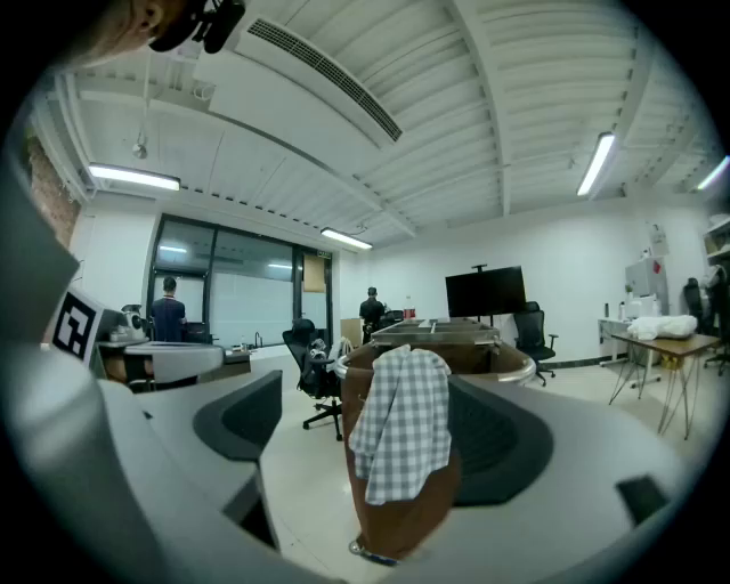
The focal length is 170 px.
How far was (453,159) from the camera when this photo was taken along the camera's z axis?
1.67 meters

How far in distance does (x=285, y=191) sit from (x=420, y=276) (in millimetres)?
2875

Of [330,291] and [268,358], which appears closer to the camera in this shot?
[268,358]

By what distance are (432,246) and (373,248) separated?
1482 mm

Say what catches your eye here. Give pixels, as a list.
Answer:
- cloth (403, 434)

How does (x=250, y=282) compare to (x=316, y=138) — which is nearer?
(x=316, y=138)

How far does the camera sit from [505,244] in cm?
246.1

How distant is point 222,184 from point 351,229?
8.049ft

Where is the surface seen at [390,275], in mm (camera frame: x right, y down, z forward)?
(571, -331, 3881)

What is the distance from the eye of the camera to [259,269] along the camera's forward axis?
288.8cm

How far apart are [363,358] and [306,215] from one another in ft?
10.01

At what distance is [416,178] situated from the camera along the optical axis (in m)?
2.07

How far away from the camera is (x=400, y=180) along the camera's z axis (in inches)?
83.58

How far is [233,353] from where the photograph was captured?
4.938 feet

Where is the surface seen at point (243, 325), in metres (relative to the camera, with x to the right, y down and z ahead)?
(-2.101, 0.615, 2.572)

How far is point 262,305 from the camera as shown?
287.8 cm

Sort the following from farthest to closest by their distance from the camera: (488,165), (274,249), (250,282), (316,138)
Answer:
(274,249), (250,282), (488,165), (316,138)

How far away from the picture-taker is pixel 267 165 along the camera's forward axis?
167.0 cm
